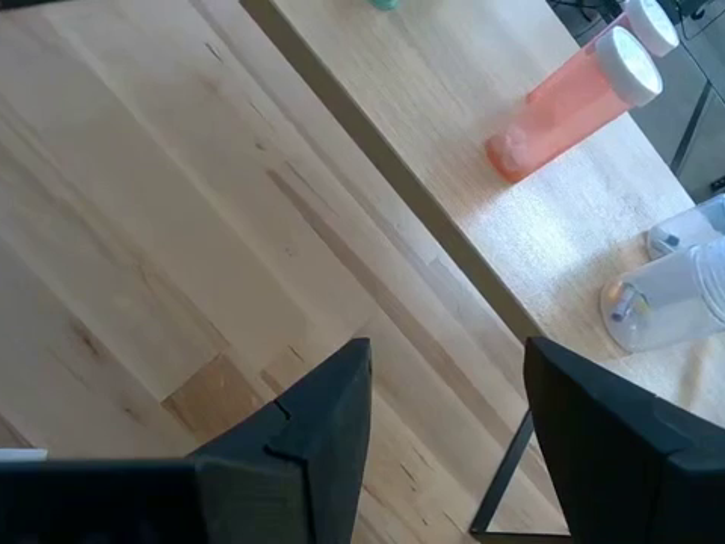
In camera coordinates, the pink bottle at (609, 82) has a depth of 16.0cm.
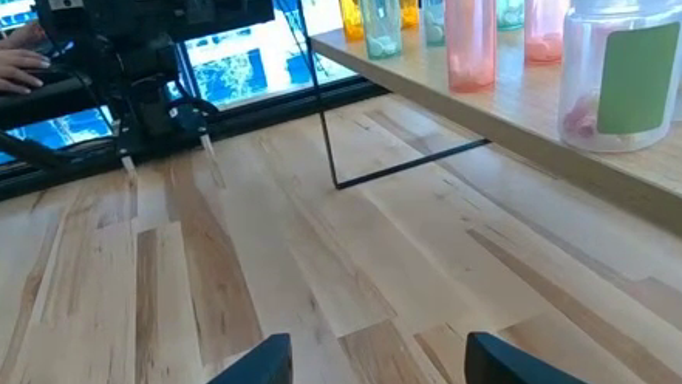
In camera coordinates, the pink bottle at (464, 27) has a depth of 22.2cm.
